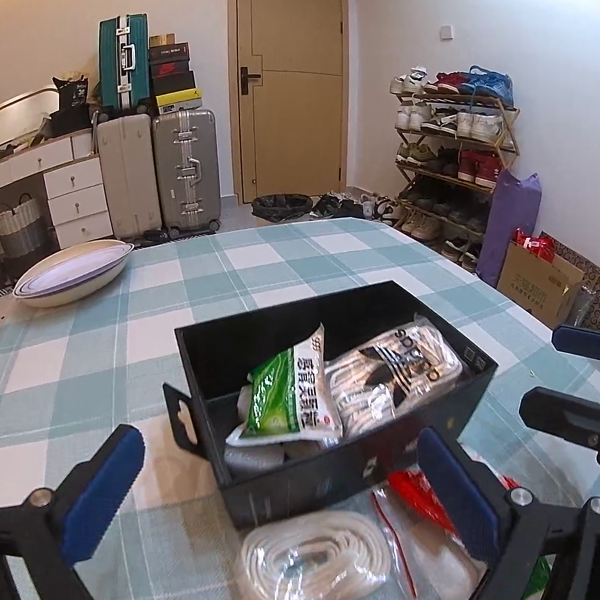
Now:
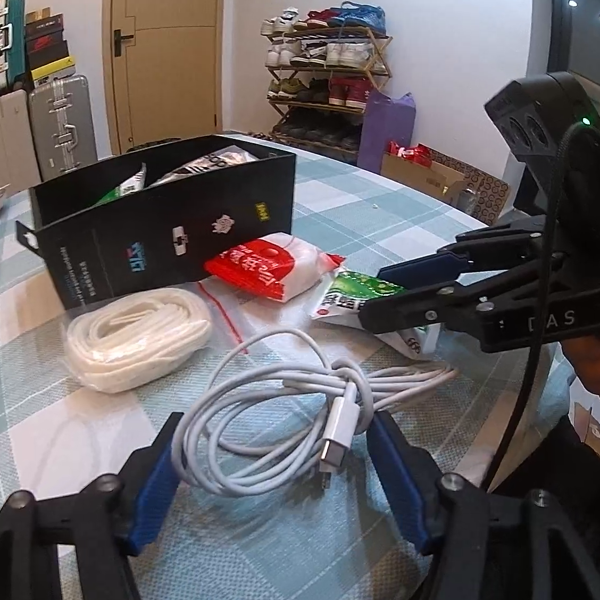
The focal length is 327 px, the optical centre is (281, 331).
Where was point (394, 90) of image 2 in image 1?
[521, 169]
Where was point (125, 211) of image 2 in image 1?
[328, 459]
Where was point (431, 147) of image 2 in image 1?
[553, 237]
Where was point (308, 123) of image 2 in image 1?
[436, 195]
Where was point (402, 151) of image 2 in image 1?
[528, 242]
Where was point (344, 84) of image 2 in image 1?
[474, 159]
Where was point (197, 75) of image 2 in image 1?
[323, 126]
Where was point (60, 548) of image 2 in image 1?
out of view
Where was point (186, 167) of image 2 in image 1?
[376, 348]
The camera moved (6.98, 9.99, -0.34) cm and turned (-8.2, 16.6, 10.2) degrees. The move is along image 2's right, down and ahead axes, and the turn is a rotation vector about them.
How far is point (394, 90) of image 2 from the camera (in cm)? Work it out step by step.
Match in image 1: (521, 169)
Lens distortion: too large to triangulate
Depth by eye ~ 121.6 cm
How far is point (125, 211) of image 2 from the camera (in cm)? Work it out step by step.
Match in image 1: (328, 459)
Lens distortion: too large to triangulate
Depth by eye ~ 15.0 cm
